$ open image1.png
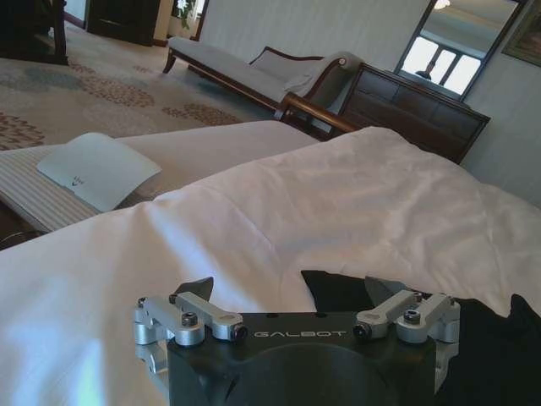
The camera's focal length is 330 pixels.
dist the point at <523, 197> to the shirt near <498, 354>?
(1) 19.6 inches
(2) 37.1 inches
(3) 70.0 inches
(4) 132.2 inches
4
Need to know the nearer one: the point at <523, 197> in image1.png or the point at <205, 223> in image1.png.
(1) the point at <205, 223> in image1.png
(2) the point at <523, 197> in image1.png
1
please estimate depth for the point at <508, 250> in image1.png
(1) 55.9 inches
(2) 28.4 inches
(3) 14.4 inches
2
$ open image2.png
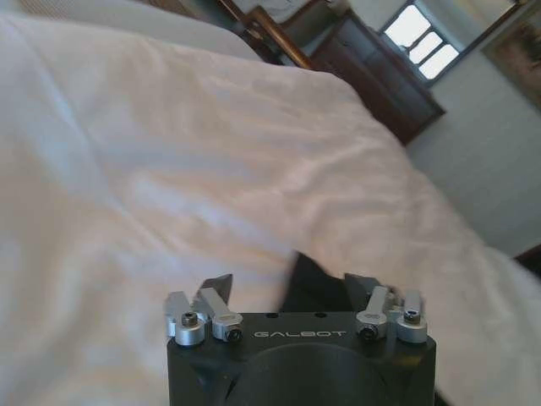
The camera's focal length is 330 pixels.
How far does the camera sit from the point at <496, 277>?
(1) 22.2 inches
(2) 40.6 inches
2
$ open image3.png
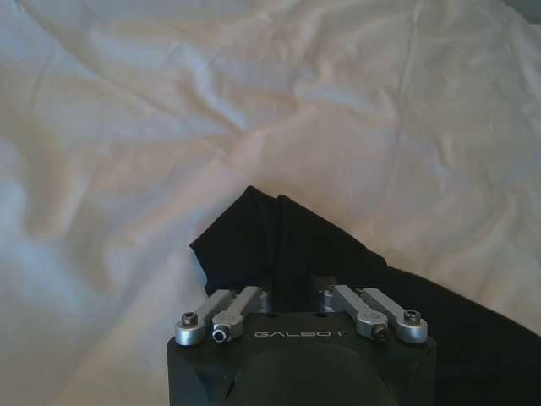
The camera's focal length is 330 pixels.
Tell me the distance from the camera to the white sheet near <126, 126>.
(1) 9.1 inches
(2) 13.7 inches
1
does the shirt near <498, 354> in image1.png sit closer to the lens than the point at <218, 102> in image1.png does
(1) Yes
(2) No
1
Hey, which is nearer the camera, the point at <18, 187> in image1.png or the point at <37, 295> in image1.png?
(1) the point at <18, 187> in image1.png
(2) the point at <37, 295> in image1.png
2
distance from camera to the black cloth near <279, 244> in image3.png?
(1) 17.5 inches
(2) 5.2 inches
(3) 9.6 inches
3
